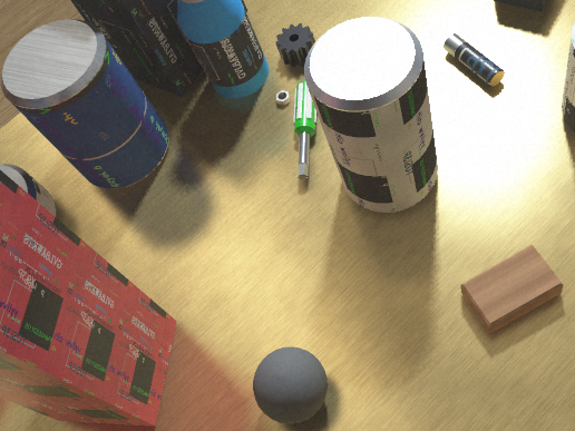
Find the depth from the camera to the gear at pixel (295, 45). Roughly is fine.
527 mm

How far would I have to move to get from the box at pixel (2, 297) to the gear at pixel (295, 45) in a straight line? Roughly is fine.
309 mm

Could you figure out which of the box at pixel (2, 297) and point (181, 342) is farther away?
Point (181, 342)

